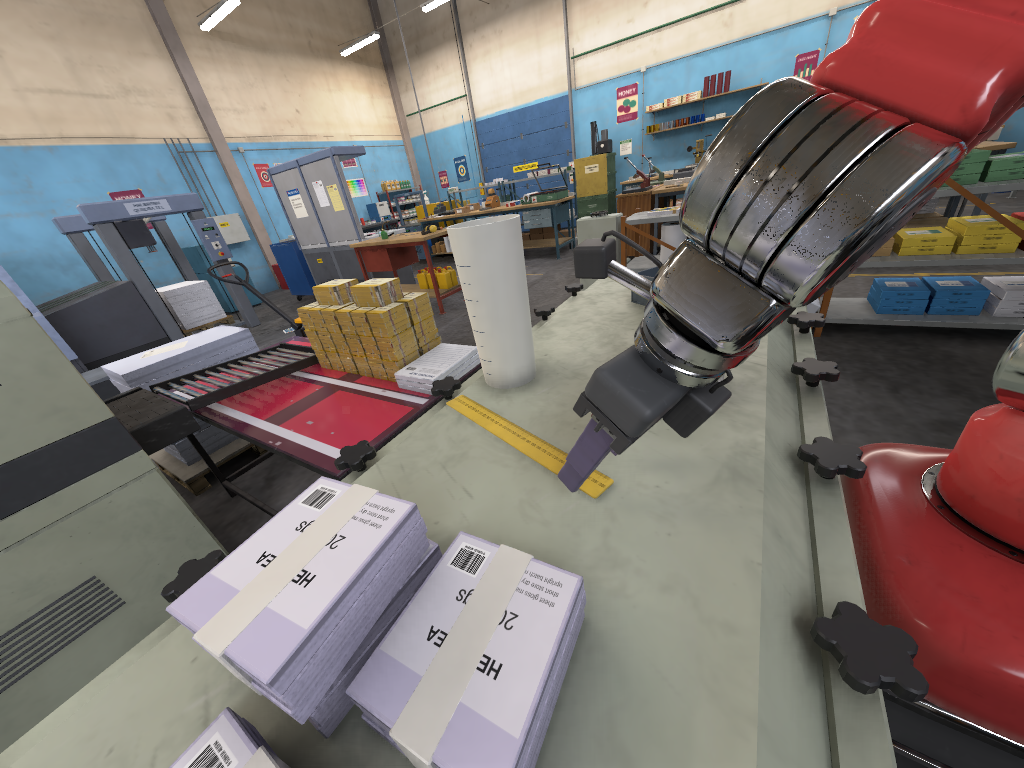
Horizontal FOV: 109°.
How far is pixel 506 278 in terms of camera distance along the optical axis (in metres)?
0.531

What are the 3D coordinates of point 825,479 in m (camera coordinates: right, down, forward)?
(0.353, 0.108, 0.409)

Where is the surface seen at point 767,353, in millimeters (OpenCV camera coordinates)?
(414, -49, 589)

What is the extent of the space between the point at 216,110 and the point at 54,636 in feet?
30.044

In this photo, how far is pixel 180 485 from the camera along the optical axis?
7.069ft

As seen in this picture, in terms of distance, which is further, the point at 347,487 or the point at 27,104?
the point at 27,104

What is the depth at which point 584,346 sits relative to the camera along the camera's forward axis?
72.0 cm

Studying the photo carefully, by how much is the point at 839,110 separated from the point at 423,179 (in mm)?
12429

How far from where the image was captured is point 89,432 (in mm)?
989

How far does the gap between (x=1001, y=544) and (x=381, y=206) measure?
10782 mm

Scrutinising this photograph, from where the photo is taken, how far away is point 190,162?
254.96 inches

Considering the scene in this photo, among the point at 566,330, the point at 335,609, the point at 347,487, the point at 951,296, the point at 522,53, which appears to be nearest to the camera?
the point at 335,609

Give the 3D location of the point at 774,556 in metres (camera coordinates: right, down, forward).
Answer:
(0.227, 0.149, 0.314)

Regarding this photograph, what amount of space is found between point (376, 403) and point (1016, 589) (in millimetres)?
1322

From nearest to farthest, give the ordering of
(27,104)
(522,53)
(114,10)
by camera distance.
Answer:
(27,104) < (114,10) < (522,53)

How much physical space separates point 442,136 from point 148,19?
563.6 centimetres

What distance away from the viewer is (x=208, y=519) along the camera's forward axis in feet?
6.095

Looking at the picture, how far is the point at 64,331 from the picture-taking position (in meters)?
3.822

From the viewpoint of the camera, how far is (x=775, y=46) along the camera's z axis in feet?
19.752

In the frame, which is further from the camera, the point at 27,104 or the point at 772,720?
the point at 27,104

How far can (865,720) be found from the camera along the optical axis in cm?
24.1

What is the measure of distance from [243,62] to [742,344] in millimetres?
10554
